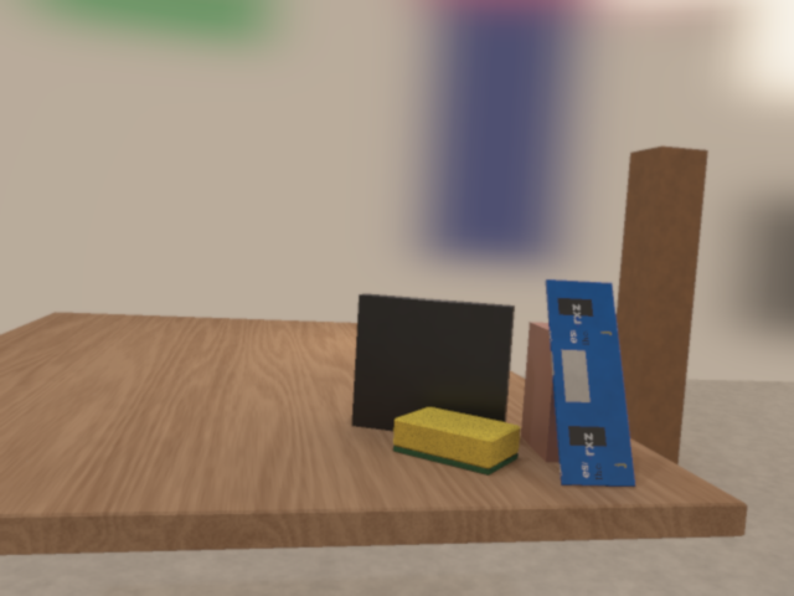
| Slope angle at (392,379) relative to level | 90 deg |
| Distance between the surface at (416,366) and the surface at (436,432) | 0.10 metres |
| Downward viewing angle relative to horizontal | 5 deg |
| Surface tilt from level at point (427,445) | 89 deg |
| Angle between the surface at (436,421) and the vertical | 88 deg |
